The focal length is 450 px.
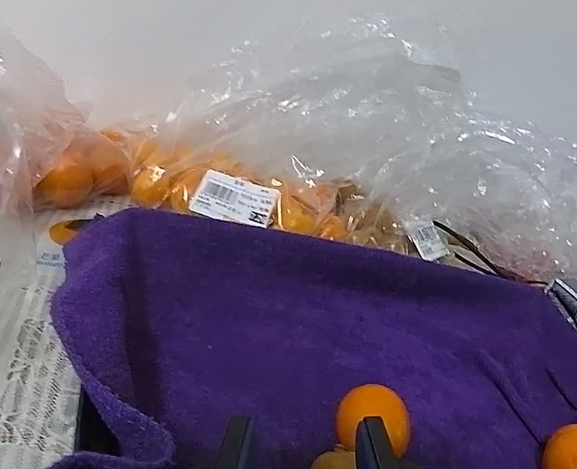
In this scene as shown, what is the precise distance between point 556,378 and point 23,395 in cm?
33.1

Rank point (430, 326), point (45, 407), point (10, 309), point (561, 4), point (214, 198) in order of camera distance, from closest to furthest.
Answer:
point (45, 407), point (10, 309), point (430, 326), point (214, 198), point (561, 4)

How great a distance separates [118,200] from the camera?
327 mm

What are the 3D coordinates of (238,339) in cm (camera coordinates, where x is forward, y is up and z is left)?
(22.2, -5.2, 2.6)

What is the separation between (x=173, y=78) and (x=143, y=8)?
0.071m

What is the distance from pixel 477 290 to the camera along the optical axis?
1.024 feet

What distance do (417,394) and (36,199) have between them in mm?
278

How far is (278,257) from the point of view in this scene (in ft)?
0.873

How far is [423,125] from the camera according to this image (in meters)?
0.408

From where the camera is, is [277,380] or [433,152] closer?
[277,380]

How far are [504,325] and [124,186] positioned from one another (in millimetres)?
305

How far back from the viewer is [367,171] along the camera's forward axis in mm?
384

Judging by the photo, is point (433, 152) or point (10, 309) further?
point (433, 152)

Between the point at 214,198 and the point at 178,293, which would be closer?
the point at 178,293

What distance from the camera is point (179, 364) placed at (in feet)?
0.636

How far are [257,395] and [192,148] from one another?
212 millimetres

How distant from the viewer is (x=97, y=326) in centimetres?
15.5

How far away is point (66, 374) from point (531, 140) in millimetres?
416

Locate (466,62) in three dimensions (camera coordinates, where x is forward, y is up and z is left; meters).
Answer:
(0.418, 0.185, -0.179)

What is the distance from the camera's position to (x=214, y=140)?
0.346 meters

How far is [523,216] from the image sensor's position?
0.442 meters

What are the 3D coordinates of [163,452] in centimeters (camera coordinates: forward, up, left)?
(11.9, -6.4, 3.8)

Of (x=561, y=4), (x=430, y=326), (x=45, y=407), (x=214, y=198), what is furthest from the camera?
(x=561, y=4)
